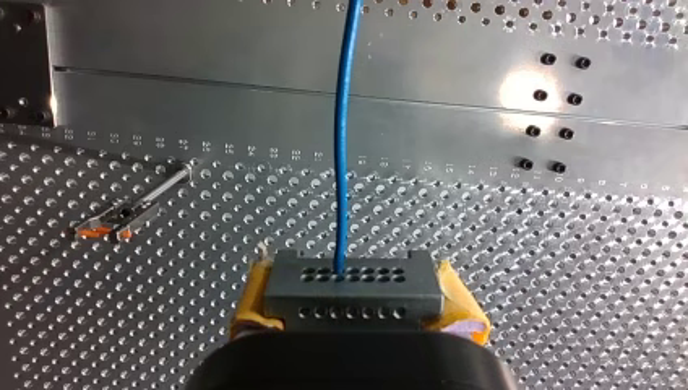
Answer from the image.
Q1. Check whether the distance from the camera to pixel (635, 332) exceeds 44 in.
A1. Nope

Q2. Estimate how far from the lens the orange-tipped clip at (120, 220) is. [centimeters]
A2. About 30 cm

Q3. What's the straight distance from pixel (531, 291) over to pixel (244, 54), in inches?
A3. About 14 in

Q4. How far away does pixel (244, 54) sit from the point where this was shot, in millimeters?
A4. About 412 mm

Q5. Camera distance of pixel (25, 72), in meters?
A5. About 0.41 m

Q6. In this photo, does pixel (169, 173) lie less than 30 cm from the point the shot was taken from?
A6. Nope

